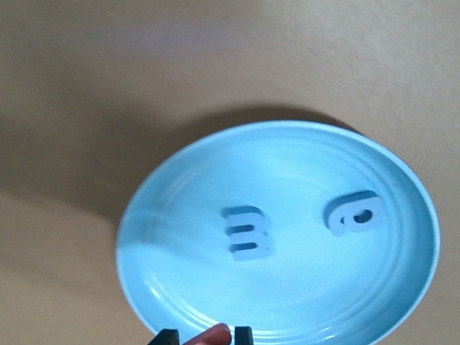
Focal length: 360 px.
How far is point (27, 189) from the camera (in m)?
0.224
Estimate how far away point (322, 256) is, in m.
0.240
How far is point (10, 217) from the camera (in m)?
0.235
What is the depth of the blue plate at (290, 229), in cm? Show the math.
Real size ~ 18.8 cm
Edges: (131, 200), (432, 279)
Size in the image = sqrt((432 - 131)**2 + (279 - 200)**2) = 311 px
Distance = focal length * real size / size in the image = 360 * 18.8 / 311 = 21.8 cm
